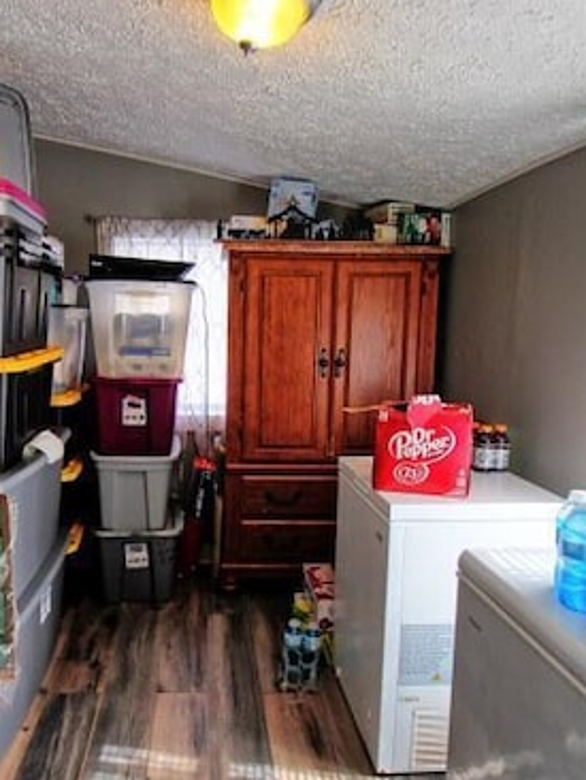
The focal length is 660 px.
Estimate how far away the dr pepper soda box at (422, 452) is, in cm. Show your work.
Edges: (373, 446), (473, 446)
Physical span ≈ 29.2 cm
Apparent span = 473 - 373 = 100 px
Depth = focal length * physical span / apparent span = 660 * 29.2 / 100 = 192.7 cm
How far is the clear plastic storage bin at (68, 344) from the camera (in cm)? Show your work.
Edges: (69, 305), (65, 392)
Physical span ≈ 38.7 cm
Apparent span = sqrt((69 - 65)^2 + (392 - 305)^2) = 87 px
Depth = focal length * physical span / apparent span = 660 * 38.7 / 87 = 293.6 cm
